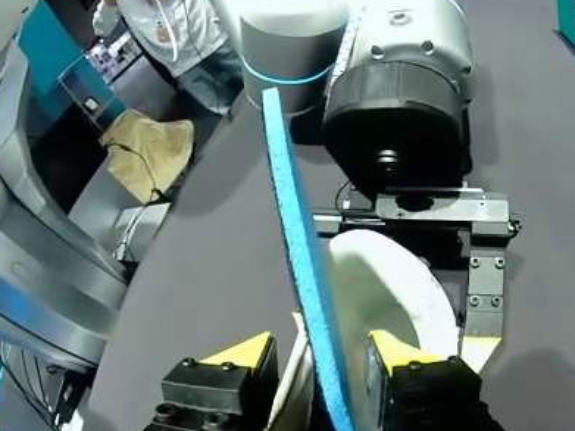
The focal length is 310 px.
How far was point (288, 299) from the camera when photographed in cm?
25.7

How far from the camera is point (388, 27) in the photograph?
0.18m

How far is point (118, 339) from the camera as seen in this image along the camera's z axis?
0.33m

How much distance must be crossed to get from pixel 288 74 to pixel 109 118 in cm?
209.4

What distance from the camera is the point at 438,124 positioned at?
0.11m

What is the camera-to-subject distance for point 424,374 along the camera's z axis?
76 mm

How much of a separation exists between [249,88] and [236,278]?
0.673 feet

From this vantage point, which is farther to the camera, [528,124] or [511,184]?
[528,124]

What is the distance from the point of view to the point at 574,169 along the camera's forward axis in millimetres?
184

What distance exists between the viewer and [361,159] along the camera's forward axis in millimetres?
145

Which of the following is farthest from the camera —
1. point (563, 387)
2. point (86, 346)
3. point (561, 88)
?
point (86, 346)

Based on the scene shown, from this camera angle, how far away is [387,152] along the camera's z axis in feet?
0.43

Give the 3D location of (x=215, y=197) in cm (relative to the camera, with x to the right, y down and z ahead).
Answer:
(-9.6, -2.4, 40.5)

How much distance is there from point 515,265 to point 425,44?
165 millimetres

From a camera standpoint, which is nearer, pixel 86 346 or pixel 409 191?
pixel 409 191

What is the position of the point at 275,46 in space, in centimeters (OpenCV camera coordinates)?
(-1.3, -14.8, 24.5)

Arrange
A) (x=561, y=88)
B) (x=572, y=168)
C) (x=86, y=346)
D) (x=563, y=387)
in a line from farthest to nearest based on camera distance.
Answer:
(x=86, y=346) > (x=561, y=88) > (x=572, y=168) > (x=563, y=387)

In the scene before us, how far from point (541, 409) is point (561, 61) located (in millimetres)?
426

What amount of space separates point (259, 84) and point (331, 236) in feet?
0.64

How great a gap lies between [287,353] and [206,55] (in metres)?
1.35

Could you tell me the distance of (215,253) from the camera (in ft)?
1.11

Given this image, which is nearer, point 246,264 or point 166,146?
point 246,264

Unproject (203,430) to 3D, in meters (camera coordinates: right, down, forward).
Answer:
(-0.023, 0.055, 0.065)
